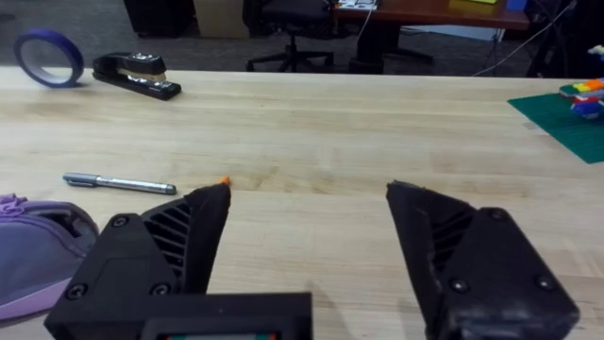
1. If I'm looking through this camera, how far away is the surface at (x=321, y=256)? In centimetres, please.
about 33.6 cm
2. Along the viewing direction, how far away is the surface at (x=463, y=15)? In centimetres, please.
about 127.5 cm
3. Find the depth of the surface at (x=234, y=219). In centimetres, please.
about 37.3 cm
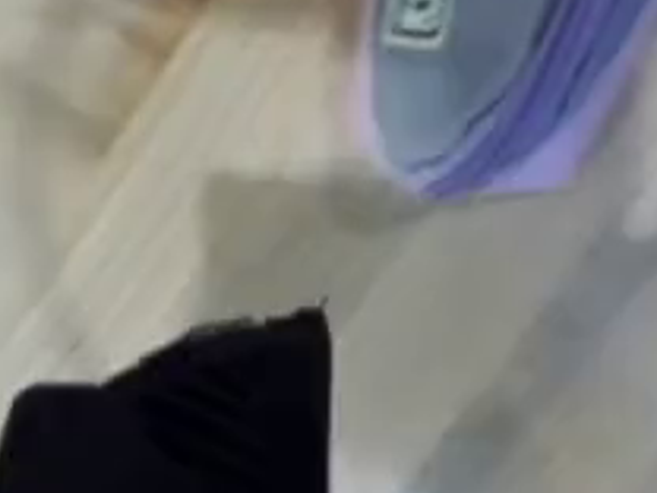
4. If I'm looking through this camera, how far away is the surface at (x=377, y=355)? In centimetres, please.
about 36.2 cm
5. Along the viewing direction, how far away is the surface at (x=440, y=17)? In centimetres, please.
about 28.7 cm
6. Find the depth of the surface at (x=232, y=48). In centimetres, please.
about 34.9 cm
